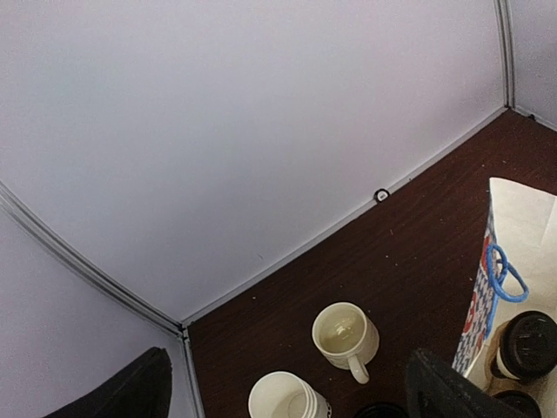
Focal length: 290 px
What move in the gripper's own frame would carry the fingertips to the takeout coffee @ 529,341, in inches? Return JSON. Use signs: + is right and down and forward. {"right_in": 11.4, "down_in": 5.9, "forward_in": 4.0}
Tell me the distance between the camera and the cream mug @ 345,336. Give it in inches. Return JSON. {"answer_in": 19.2}
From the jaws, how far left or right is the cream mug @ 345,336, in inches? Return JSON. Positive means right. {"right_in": 4.0}
